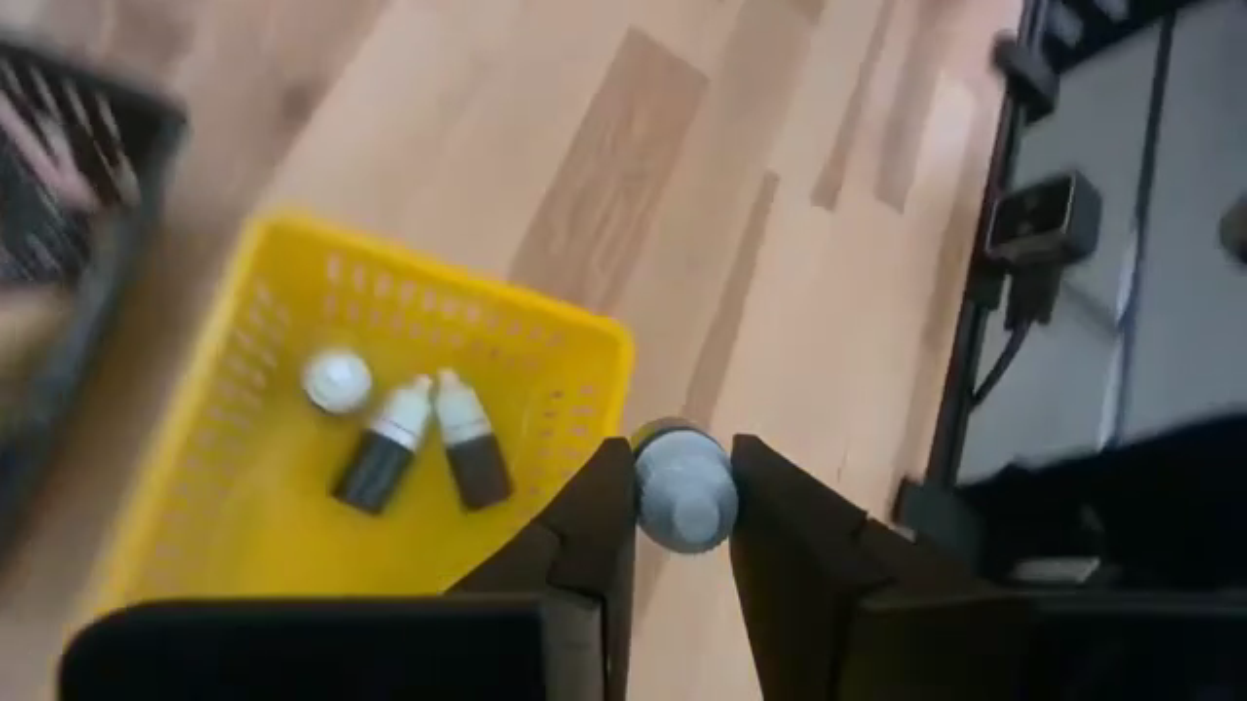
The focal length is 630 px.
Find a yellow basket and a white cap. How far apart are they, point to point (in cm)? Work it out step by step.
Yellow basket: at (236, 528), depth ≈ 19.7 cm
White cap: at (336, 372), depth ≈ 20.5 cm
Difference across the image ≈ 5.7 cm
Depth difference = 20.5 - 19.7 = 0.8 cm
Straight-line distance = √(difference across the image² + depth difference²) = √(5.7² + 0.8²) = 5.8 cm
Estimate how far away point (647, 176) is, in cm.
29.4
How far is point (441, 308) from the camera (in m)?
0.21
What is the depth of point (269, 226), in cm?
17.1
